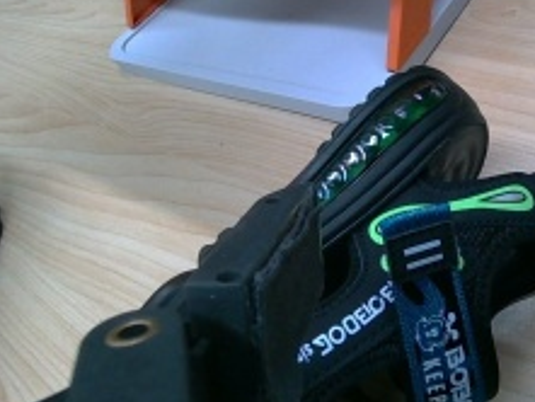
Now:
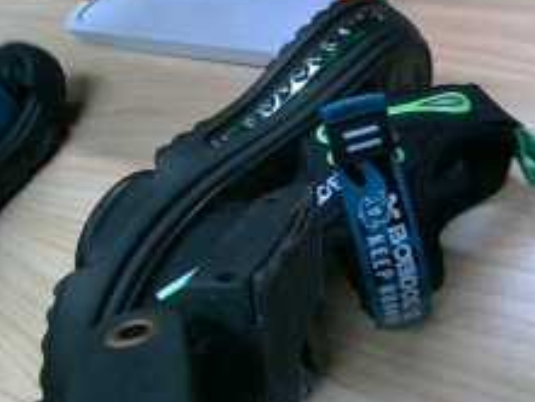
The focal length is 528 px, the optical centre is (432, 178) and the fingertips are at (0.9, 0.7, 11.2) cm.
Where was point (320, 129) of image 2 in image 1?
[373, 226]
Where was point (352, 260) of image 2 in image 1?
[405, 383]
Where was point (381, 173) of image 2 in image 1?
[440, 290]
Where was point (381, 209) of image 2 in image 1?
[439, 330]
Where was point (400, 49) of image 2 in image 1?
[459, 131]
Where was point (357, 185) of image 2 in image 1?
[414, 303]
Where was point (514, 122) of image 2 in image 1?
out of view
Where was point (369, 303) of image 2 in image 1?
out of view
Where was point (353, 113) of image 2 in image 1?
[415, 227]
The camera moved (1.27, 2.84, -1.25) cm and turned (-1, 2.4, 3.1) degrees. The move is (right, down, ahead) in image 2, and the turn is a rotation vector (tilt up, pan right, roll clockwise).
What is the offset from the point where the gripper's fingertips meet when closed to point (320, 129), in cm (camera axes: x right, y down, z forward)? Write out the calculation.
Match in image 1: (373, 226)
Lens distortion: small
With the camera's turn undone = (373, 226) rotated by (1, -2.4, -3.1) degrees = (353, 221)
Disparity in y = 221 - 129 = 92 px
Pixels from centre = 221 - 178 = 43 px
Depth = (focal length × move down - pixels from centre × move ahead) / disparity = (528 × 2.84 - 43 × (-1.25)) / 92 = (1499.52 - (-53.75)) / 92 = 1553.27 / 92 = 16.9 cm
Right of the camera = (x - centre x) × depth / focal length = (320 - 432) × 16.9 / 528 = -3.6 cm
Down from the camera = (y - centre y) × depth / focal length = (129 - 178) × 16.9 / 528 = -1.6 cm
Offset = (right, down, depth) - fingertips = (-3.6, -1.6, 16.9) - (0.9, 0.7, 11.2) = (-4.5, -2.3, 5.7) cm
Between the fingers? no
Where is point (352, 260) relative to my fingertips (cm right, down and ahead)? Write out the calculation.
Match in image 1: (405, 383)
Lens distortion: small
With the camera's turn undone = (405, 383) rotated by (1, -2.4, -3.1) degrees = (394, 375)
Disparity in y = 375 - 260 = 115 px
Pixels from centre = 375 - 178 = 197 px
Depth = (focal length × move down - pixels from centre × move ahead) / disparity = (528 × 2.84 - 197 × (-1.25)) / 115 = (1499.52 - (-246.25)) / 115 = 1745.77 / 115 = 15.2 cm
Right of the camera = (x - centre x) × depth / focal length = (352 - 432) × 15.2 / 528 = -2.3 cm
Down from the camera = (y - centre y) × depth / focal length = (260 - 178) × 15.2 / 528 = 2.4 cm
Offset = (right, down, depth) - fingertips = (-2.3, 2.4, 15.2) - (0.9, 0.7, 11.2) = (-3.2, 1.7, 4.0) cm
Between the fingers? no
